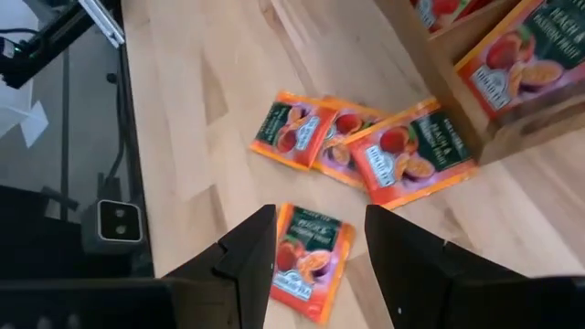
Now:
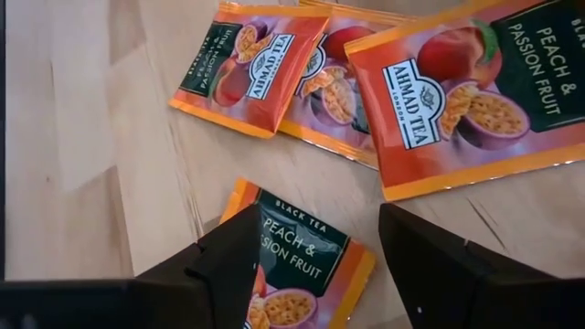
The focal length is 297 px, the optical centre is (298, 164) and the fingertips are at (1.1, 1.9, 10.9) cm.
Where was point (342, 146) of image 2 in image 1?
[342, 176]
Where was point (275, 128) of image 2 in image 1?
[309, 165]
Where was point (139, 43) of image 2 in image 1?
[224, 113]
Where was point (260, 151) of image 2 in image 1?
[300, 177]
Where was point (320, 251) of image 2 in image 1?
[328, 230]
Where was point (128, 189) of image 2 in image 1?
[224, 197]
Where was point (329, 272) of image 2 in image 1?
[333, 239]
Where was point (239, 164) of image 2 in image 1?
[290, 185]
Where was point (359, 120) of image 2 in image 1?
[350, 163]
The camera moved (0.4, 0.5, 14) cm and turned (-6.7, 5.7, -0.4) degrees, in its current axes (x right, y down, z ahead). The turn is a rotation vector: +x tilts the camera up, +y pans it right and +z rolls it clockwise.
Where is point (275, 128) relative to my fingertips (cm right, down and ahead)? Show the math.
Match in image 1: (309, 165)
Lens distortion: small
With the camera's turn undone = (309, 165) rotated by (6.7, -5.7, 0.4) degrees = (279, 130)
Disparity in x = 279 − 275 = 4 px, too small to triangulate
Depth by eye ≈ 10.8 cm
Right of the camera = (x − centre x) × depth ÷ focal length = (275 − 298) × 10.8 ÷ 297 = -0.8 cm
Down from the camera = (y − centre y) × depth ÷ focal length = (128 − 164) × 10.8 ÷ 297 = -1.3 cm
Offset = (right, down, depth) − fingertips = (-0.8, -1.3, 10.8) − (1.1, 1.9, 10.9) = (-1.9, -3.2, -0.1) cm
Would the fingertips close on that exact spot? no
